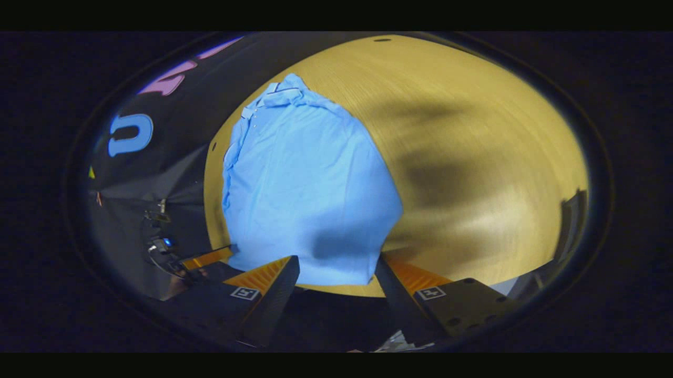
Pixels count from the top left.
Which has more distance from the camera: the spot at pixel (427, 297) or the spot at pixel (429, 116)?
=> The spot at pixel (429, 116) is further.
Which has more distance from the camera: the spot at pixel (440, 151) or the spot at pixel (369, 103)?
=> The spot at pixel (369, 103) is further.
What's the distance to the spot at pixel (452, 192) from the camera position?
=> I'd say 12.7 cm.
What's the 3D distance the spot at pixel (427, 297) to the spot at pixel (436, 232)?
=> My estimate is 9.5 cm.
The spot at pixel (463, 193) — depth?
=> Looks like 12.1 cm.
